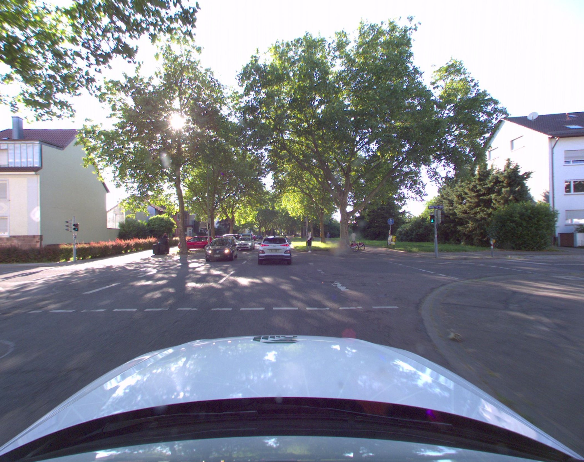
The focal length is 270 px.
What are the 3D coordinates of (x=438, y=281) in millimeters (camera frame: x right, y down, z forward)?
(4743, 1640, 9288)

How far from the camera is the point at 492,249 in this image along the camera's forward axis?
23170mm

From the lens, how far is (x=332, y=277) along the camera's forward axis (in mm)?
9856

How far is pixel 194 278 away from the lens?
9.79 m

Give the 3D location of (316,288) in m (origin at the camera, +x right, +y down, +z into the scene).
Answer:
(0.69, 1.66, 7.98)

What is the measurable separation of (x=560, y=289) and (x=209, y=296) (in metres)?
9.53

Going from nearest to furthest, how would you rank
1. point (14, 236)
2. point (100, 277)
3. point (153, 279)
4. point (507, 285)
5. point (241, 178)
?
point (507, 285), point (153, 279), point (100, 277), point (14, 236), point (241, 178)

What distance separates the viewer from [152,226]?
37.8 metres

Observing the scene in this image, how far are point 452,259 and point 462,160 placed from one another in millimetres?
7566

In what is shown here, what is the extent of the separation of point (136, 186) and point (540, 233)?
1270 inches

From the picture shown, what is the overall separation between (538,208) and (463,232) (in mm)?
8788

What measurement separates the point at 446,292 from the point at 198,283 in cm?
734

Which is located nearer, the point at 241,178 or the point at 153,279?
the point at 153,279

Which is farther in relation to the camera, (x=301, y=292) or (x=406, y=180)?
(x=406, y=180)

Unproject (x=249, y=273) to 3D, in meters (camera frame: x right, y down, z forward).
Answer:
(-1.82, 1.75, 11.10)

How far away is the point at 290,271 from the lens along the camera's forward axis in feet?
38.9

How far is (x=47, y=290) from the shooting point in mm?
8151

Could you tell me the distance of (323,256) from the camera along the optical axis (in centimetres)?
1979

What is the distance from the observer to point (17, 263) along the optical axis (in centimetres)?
1800

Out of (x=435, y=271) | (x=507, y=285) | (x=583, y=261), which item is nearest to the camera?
(x=507, y=285)

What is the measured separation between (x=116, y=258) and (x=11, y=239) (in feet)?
32.7

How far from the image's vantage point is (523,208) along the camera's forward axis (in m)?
22.7

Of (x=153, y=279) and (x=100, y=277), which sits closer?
(x=153, y=279)
